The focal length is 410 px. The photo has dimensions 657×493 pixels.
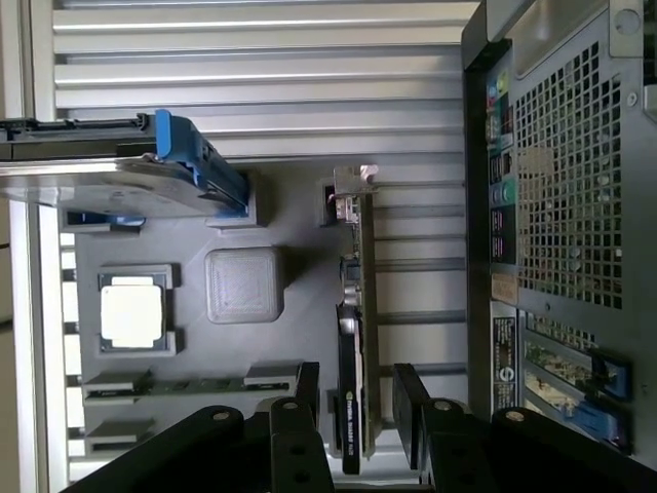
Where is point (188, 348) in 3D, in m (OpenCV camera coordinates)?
(-0.102, 0.071, 0.293)

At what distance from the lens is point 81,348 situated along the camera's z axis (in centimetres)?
29.3

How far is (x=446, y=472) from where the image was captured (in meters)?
0.080

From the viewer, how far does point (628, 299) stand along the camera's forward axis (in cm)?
15.2

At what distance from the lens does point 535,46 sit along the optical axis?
213mm

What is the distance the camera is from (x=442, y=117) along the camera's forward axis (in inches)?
11.70

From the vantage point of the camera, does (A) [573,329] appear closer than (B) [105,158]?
No

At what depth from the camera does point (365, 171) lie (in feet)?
0.570

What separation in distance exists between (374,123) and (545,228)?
14.3cm

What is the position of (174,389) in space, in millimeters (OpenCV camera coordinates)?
(-109, 97, 283)

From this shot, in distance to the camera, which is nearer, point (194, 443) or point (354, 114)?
point (194, 443)

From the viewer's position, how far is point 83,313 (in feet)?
0.960

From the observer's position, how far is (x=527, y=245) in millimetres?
229

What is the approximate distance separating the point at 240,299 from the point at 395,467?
0.734 feet

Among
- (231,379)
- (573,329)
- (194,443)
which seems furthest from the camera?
(231,379)

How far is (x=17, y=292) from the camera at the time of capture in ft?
0.978

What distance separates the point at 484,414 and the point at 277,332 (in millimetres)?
157

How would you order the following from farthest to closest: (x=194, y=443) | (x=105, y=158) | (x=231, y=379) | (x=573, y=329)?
1. (x=231, y=379)
2. (x=573, y=329)
3. (x=105, y=158)
4. (x=194, y=443)

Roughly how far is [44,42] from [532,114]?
338 mm

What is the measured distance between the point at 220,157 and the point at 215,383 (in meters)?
0.172

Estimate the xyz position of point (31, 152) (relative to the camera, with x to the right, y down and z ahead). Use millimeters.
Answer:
(-107, -35, 144)

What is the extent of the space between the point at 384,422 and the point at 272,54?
0.935 ft

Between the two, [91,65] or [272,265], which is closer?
[272,265]
